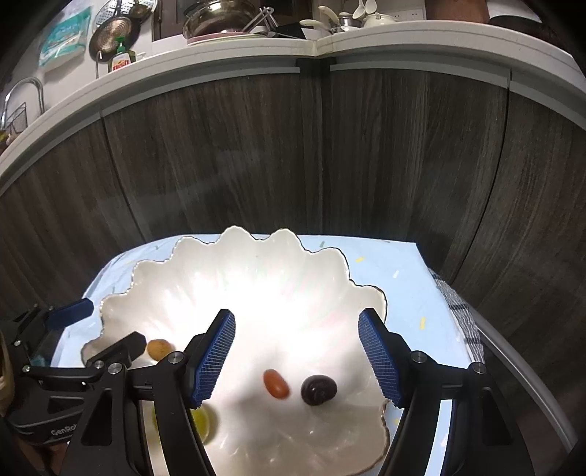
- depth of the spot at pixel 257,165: 445 mm
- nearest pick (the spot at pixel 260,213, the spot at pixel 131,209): The spot at pixel 131,209
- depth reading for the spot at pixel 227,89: 322 mm
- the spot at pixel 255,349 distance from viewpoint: 208 mm
